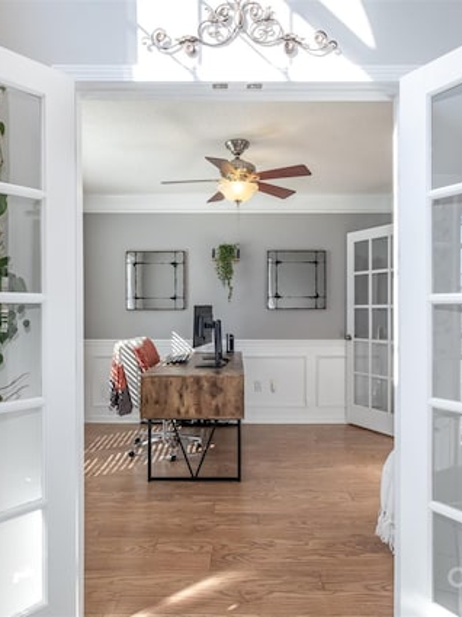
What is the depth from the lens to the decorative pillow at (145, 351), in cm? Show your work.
Edges: (142, 338), (153, 367)
Actual size across the line of sight ≈ 25.8 cm
Apparent size = √((153 − 142)² + (367 − 338)²) = 31 px
Focal length ≈ 450 px
Distance from the camera = focal length × actual size / apparent size = 450 × 25.8 / 31 = 374.5 cm
